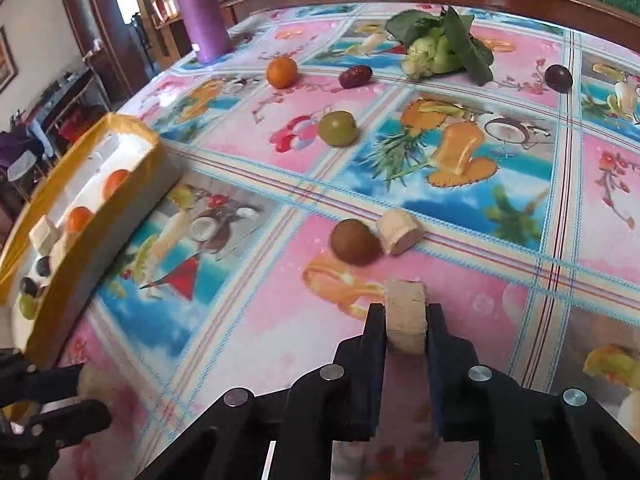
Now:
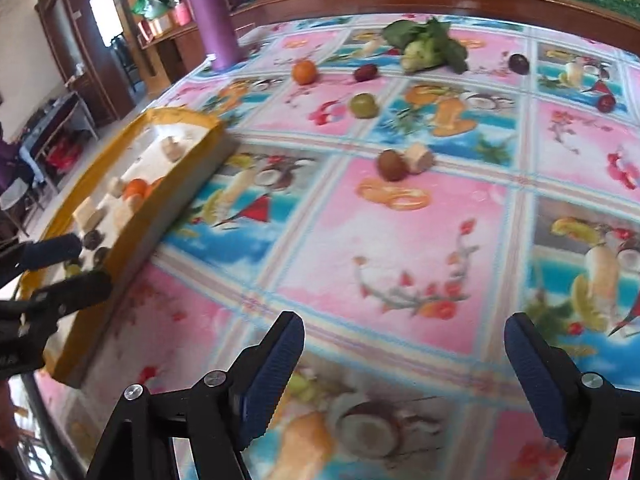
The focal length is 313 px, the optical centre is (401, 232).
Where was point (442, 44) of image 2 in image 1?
[459, 45]
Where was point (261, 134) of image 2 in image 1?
[212, 158]
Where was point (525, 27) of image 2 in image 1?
[566, 30]
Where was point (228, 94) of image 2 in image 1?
[199, 95]
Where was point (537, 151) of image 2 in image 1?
[578, 221]
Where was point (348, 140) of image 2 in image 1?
[308, 183]
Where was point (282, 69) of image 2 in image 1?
[264, 65]
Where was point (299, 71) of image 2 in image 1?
[274, 71]
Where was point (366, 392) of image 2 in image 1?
out of view
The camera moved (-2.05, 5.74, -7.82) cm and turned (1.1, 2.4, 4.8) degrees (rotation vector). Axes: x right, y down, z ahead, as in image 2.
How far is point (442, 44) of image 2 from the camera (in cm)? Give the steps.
Match in image 1: (459, 45)
Lens distortion: too large to triangulate
Depth ≈ 30.5 cm
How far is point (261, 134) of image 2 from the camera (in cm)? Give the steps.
Match in image 1: (212, 158)
Lens distortion: too large to triangulate
Depth ≈ 28.2 cm
